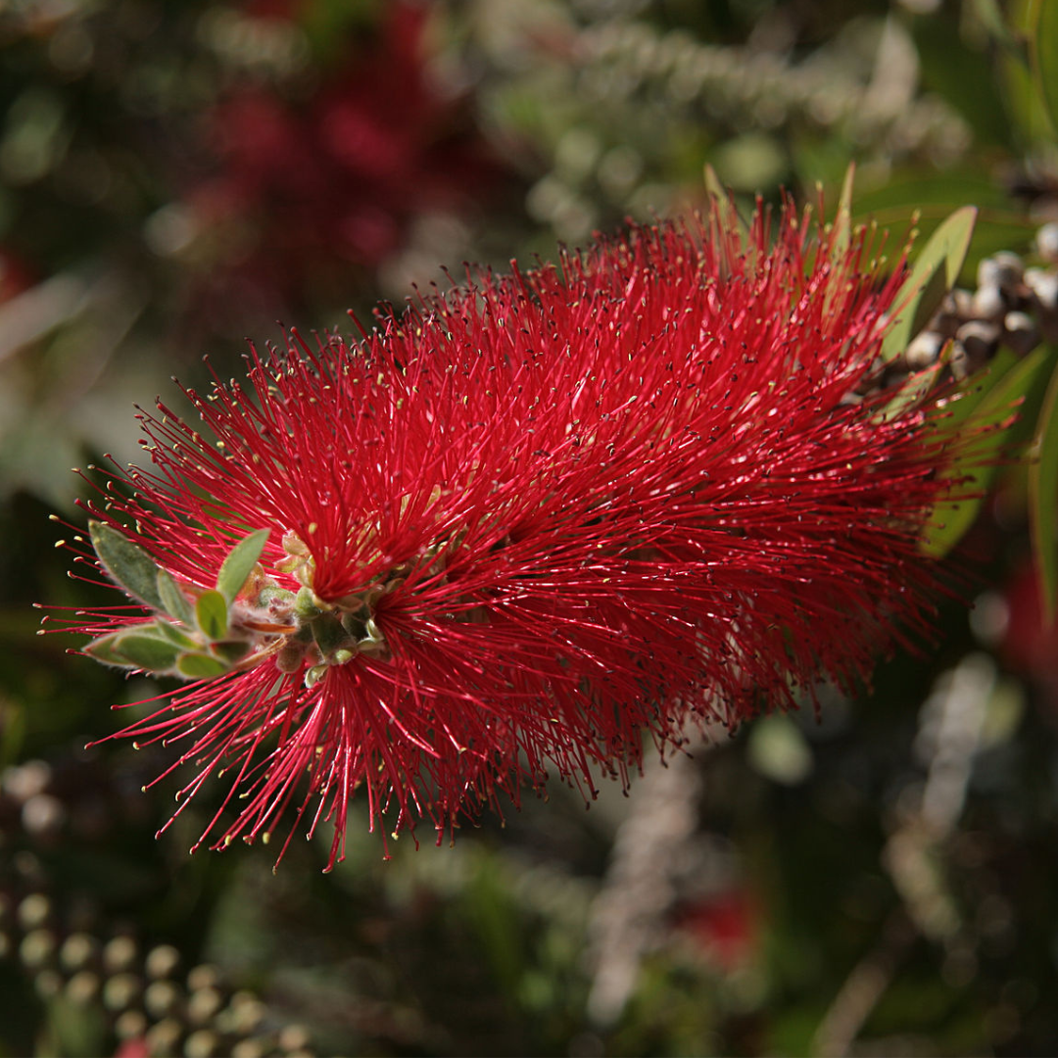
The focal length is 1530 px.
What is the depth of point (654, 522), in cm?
17.8
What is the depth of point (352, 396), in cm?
17.8
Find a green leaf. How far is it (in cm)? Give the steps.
Pixel: (930, 279)
Edges: (886, 359), (971, 206)
Apparent span = √((971 − 886)² + (359 − 206)²) = 175 px
True span ≈ 2.2 cm
Depth = focal length × true span / apparent span = 1530 × 2.2 / 175 = 19.2 cm
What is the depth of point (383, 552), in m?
0.174
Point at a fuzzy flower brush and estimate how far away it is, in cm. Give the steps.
Pixel: (525, 533)
Edges: (100, 660), (912, 407)
Apparent span = √((912 − 100)² + (660 − 407)²) = 851 px
True span ≈ 10.0 cm
Depth = focal length × true span / apparent span = 1530 × 10.0 / 851 = 18.0 cm
